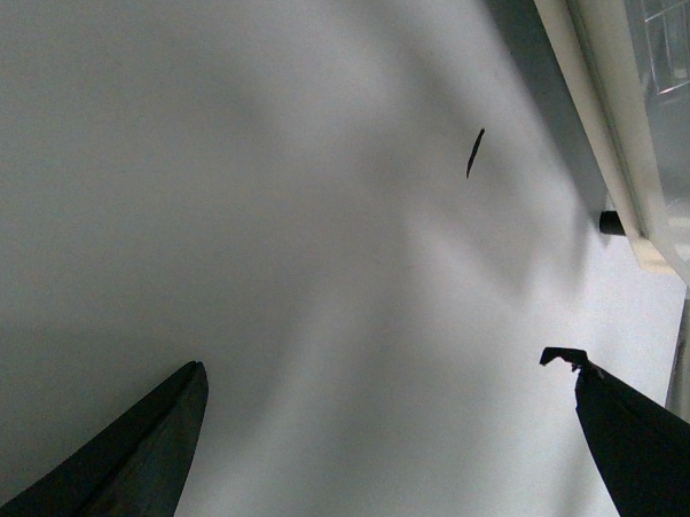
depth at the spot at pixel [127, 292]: 3.4 inches
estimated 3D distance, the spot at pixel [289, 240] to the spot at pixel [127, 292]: 1.6 inches
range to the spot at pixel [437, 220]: 6.3 inches
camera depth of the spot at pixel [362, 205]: 5.2 inches
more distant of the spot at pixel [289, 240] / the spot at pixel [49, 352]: the spot at pixel [289, 240]
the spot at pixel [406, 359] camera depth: 6.1 inches
